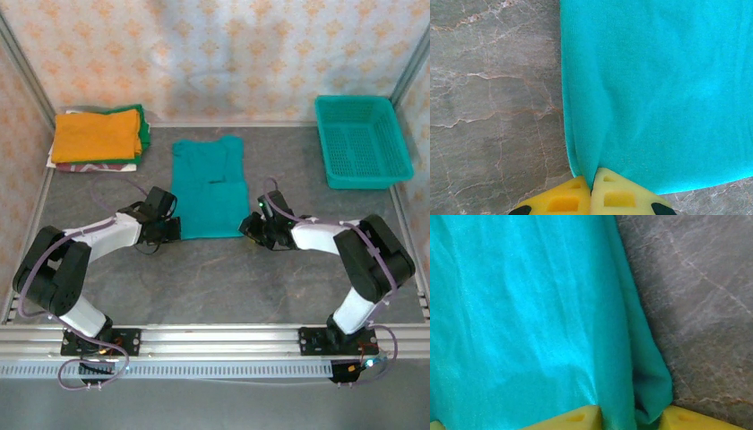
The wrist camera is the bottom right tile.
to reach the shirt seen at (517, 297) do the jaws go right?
No.
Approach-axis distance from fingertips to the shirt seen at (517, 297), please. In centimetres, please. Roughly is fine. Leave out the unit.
4
